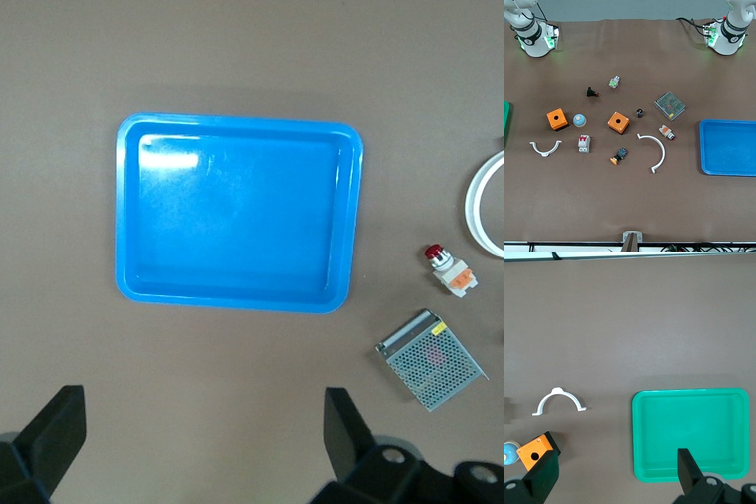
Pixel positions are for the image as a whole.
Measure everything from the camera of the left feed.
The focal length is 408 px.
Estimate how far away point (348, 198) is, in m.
0.556
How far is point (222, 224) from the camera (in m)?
0.595
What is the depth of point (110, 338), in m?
0.630
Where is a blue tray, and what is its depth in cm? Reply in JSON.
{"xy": [132, 210], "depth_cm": 58.5}
